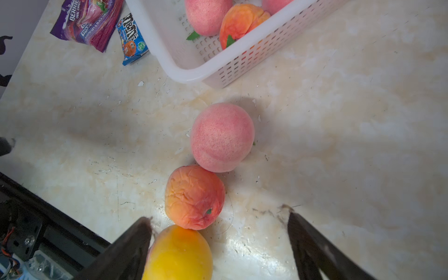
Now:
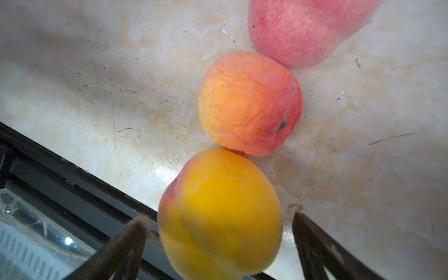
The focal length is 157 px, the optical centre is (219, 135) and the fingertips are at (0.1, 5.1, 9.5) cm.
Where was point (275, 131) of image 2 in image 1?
[201, 218]
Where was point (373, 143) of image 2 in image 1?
[279, 211]
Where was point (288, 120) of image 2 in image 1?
[211, 210]
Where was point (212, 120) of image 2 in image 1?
[168, 212]
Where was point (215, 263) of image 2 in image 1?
out of view
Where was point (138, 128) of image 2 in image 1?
[133, 202]
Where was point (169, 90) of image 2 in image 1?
[154, 175]
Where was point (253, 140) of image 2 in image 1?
[189, 225]
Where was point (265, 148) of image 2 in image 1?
[199, 226]
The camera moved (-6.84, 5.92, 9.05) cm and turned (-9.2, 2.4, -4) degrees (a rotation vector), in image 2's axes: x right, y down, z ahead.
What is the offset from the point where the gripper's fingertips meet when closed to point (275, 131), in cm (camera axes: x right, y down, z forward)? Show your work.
Match in image 1: (201, 218)
Lens distortion: small
Without the rotation = (201, 218) rotated by (9.2, -2.4, 4) degrees = (191, 187)
Disparity in x = 191 - 275 = -84 px
Pixels from centre = 191 - 219 = -28 px
Depth = (focal length × move right - pixels from centre × move ahead) / disparity = (157 × (-6.84) - (-28) × 9.05) / (-84) = (-1073.88 - (-253.4)) / (-84) = -820.48 / (-84) = 9.8 cm
Right of the camera = (x - centre x) × depth / focal length = (275 - 219) × 9.8 / 157 = 3.5 cm
Down from the camera = (y - centre y) × depth / focal length = (131 - 135) × 9.8 / 157 = -0.2 cm
Offset = (right, down, depth) - fingertips = (3.5, -0.2, 9.8) - (0.1, 5.1, 9.5) = (3.4, -5.3, 0.3) cm
Would the fingertips close on that exact spot? no
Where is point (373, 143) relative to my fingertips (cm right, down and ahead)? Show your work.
Match in image 1: (279, 211)
Lens distortion: small
Without the rotation = (279, 211) rotated by (9.2, -2.4, 4) degrees = (264, 184)
Disparity in x = 264 - 373 = -109 px
Pixels from centre = 264 - 219 = 45 px
Depth = (focal length × move right - pixels from centre × move ahead) / disparity = (157 × (-6.84) - 45 × 9.05) / (-109) = (-1073.88 - 407.25) / (-109) = -1481.13 / (-109) = 13.6 cm
Right of the camera ≈ 13.5 cm
Down from the camera ≈ 0.6 cm
Offset = (right, down, depth) - fingertips = (13.5, 0.6, 13.6) - (0.1, 5.1, 9.5) = (13.4, -4.5, 4.1) cm
Would the fingertips close on that exact spot? no
